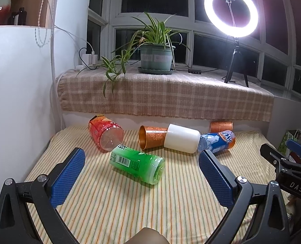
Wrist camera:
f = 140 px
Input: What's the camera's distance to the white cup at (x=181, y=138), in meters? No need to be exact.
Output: It's roughly 0.38 meters from the lens.
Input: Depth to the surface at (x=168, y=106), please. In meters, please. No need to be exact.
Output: Somewhere near 0.46 meters.
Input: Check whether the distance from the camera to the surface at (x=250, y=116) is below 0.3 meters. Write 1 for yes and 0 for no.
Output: 0
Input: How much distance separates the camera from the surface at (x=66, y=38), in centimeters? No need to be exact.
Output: The camera is 41 centimeters from the surface at (x=66, y=38).
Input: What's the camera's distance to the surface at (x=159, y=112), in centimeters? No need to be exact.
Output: It's 47 centimeters away.
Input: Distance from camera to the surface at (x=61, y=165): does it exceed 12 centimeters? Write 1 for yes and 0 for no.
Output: 0
